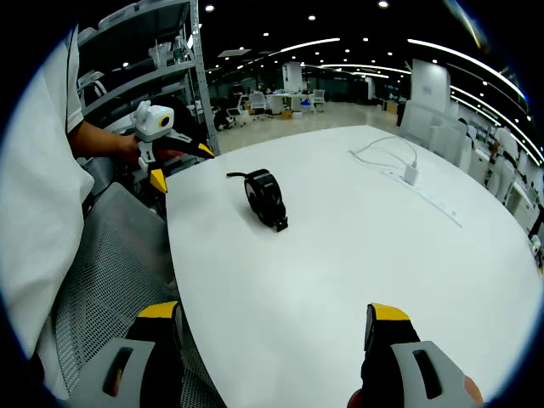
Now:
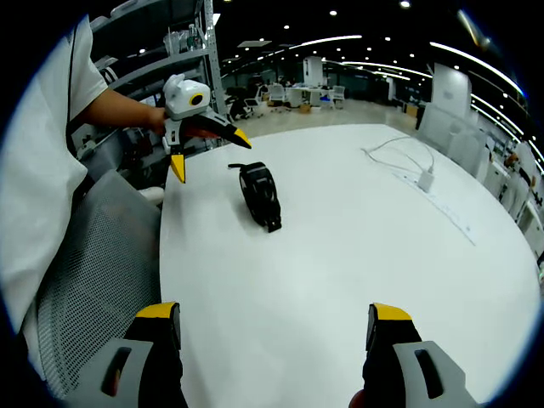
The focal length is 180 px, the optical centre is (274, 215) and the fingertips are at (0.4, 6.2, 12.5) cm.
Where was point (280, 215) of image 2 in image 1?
[286, 216]
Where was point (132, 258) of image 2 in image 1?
[144, 269]
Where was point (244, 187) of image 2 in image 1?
[250, 192]
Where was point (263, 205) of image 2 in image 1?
[270, 208]
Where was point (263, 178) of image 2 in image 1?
[269, 183]
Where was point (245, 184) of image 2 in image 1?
[252, 190]
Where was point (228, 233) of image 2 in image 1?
[237, 234]
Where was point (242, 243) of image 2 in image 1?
[251, 243]
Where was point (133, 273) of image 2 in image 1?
[148, 283]
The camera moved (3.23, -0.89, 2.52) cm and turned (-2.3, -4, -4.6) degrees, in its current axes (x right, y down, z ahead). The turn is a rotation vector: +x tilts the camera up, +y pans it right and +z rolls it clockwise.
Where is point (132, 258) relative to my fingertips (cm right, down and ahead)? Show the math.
Same point in image 1: (144, 269)
Lens distortion: too large to triangulate
Depth by eye ≈ 22.0 cm
Right of the camera ≈ -23.2 cm
Down from the camera ≈ 7.0 cm
From the fingertips = (right, down, depth) − fingertips = (-23.2, 7.0, 22.0) − (0.4, 6.2, 12.5) = (-23.6, 0.8, 9.5) cm
Between the fingers? no
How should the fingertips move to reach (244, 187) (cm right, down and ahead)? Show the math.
Same point in image 1: (250, 192)
Lens distortion: small
Corrected for the turn = (250, 192) rotated by (2.3, 4, 4.6) degrees = (265, 183)
Disparity in x = 265 − 244 = 21 px
Pixels from centre = 265 − 274 = -9 px
Depth = (focal length × move right − pixels from centre × move ahead) / disparity = (180 × 3.23 − (-9) × 2.52) / 21 = (581.4 − (-22.68)) / 21 = 604.08 / 21 = 28.8 cm
Right of the camera ≈ -4.9 cm
Down from the camera ≈ -4.6 cm
From the fingertips = (right, down, depth) − fingertips = (-4.9, -4.6, 28.8) − (0.4, 6.2, 12.5) = (-5.3, -10.8, 16.3) cm
Between the fingers? no
